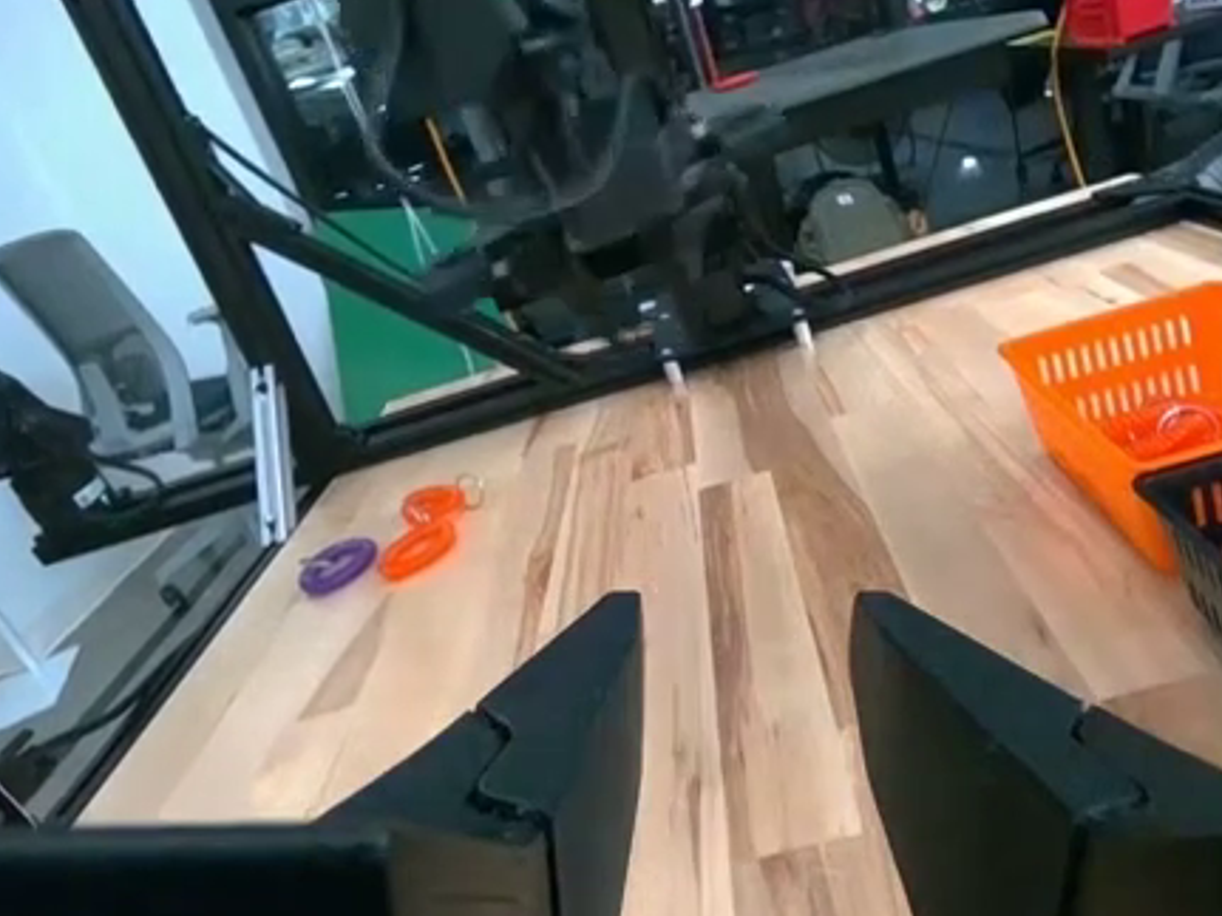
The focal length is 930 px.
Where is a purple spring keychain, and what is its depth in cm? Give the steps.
Pixel: (338, 562)
Endpoints: (298, 585), (374, 547)
Size in the image = sqrt((374 - 298)^2 + (585 - 547)^2) = 85 px
Physical size ≈ 5.2 cm
Depth = focal length * physical size / size in the image = 930 * 5.2 / 85 = 56.9 cm
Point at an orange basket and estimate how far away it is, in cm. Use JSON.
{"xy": [1209, 355], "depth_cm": 44.3}
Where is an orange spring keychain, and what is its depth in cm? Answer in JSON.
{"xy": [435, 506], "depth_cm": 63.7}
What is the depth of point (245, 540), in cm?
72.1
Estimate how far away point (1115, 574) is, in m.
0.359
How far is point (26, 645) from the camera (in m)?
2.665
